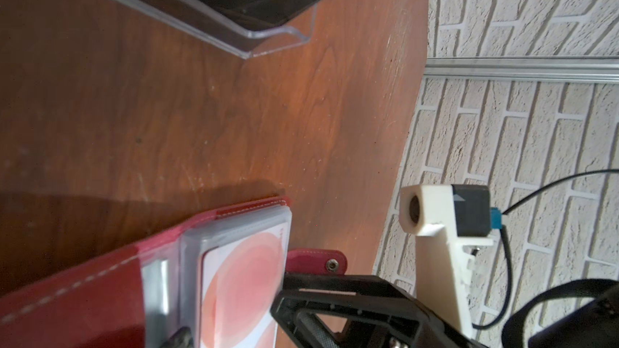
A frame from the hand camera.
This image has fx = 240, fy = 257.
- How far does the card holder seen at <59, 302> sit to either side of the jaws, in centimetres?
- Left 6.3 cm
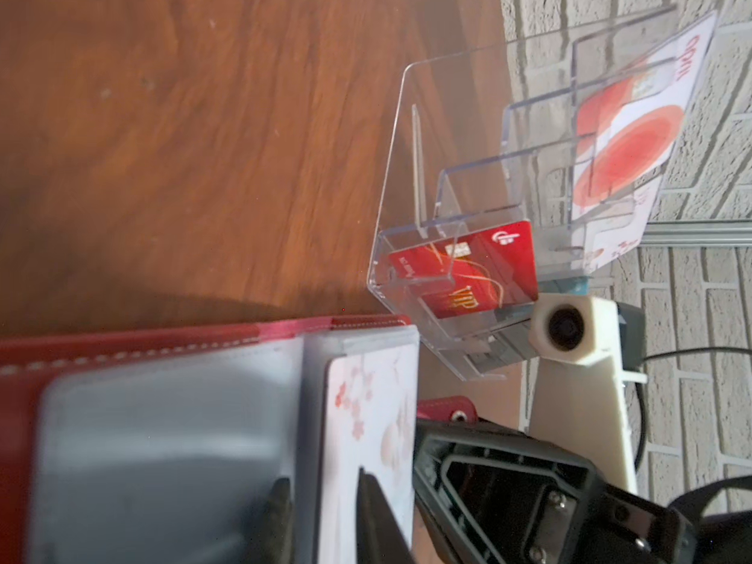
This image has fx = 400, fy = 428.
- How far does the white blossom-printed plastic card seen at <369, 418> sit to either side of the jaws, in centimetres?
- Right 1.4 cm
